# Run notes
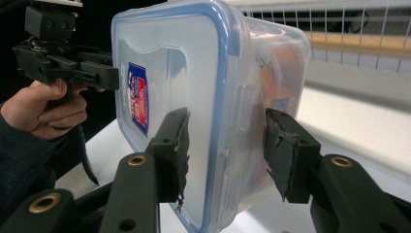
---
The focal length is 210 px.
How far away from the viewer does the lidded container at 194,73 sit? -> The lidded container at 194,73 sits about 9.6 cm away.
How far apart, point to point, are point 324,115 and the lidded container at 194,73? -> The distance is about 27.7 cm.
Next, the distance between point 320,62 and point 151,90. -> approx 34.8 cm
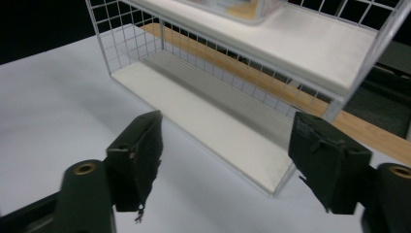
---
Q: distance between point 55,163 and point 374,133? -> I get 58.2 cm.
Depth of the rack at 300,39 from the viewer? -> I'd estimate 21.8 cm.
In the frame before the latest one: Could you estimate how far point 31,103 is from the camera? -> It's about 24.6 cm away.
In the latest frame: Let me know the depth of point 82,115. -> Somewhere near 38.3 cm.
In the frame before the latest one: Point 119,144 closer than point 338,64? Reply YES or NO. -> NO
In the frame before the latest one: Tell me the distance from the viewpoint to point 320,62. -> 38.9 cm or so.
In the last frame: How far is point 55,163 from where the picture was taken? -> The depth is 31.5 cm.
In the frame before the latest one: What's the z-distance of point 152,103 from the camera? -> I'd say 17.0 cm.
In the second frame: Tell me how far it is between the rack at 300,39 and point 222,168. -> 21.0 cm or so.
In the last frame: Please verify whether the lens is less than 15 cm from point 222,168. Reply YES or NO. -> NO
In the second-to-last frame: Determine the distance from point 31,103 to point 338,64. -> Looks like 46.1 cm.
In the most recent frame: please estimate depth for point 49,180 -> 29.7 cm from the camera.
